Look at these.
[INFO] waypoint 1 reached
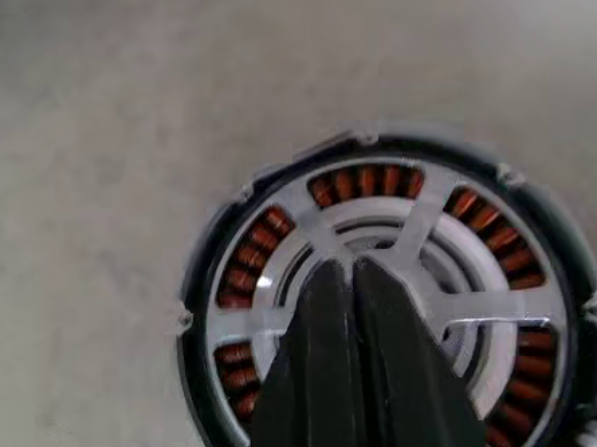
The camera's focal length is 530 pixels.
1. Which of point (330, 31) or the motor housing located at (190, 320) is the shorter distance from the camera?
the motor housing located at (190, 320)
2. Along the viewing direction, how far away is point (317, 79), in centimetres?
16.9 cm
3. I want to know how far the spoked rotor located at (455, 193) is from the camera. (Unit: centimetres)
10.9 cm
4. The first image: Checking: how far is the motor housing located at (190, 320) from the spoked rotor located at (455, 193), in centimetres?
6.2 cm
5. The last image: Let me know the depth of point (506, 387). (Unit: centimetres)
9.8 cm
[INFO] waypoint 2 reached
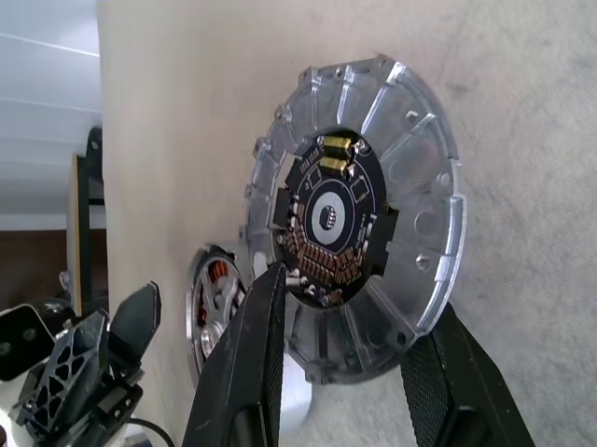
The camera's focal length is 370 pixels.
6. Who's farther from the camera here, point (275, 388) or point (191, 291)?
point (191, 291)
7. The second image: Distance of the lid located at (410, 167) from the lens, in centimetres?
7.7 cm
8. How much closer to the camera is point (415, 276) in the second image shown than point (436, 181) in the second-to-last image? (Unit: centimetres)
3.7 cm
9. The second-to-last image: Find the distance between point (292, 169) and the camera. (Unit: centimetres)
11.7 cm
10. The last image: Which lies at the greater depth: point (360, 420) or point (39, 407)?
point (39, 407)
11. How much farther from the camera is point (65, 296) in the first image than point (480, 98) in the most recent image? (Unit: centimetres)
6.1 cm
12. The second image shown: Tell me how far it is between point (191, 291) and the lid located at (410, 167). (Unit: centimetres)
16.3 cm
